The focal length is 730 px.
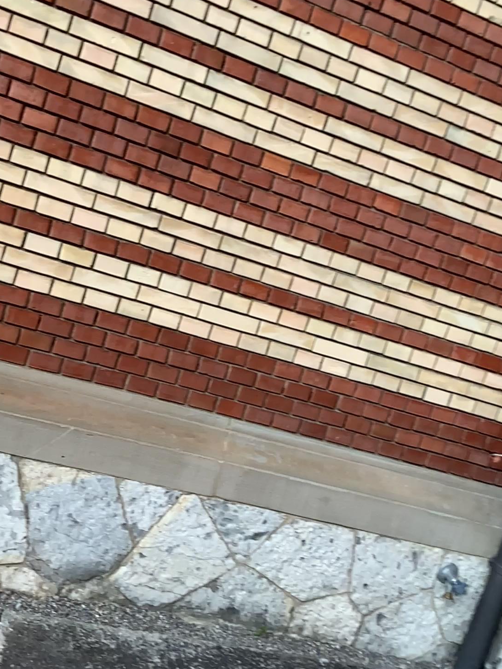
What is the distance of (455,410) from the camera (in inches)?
127

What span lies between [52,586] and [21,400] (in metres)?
0.75

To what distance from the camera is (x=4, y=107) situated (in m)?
2.57

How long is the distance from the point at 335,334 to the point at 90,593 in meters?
1.41

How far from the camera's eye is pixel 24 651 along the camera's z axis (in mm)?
2551

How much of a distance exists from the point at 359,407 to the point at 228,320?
27.7 inches

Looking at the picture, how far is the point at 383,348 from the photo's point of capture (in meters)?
3.09

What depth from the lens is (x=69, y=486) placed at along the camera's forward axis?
2826 mm

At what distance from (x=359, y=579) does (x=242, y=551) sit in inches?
22.1

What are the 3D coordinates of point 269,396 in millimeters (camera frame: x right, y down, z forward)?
(78, 258, 3035)

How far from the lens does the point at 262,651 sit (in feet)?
9.76

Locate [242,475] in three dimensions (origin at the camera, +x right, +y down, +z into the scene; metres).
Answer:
(-0.04, 0.57, 2.99)

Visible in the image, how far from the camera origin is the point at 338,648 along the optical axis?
3.17m

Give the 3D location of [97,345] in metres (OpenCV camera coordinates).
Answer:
(-0.59, 0.04, 2.84)

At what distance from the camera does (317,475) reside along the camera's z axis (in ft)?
10.1

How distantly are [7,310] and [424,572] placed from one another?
211 centimetres

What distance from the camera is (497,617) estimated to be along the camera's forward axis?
321 centimetres

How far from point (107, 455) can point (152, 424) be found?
21 cm
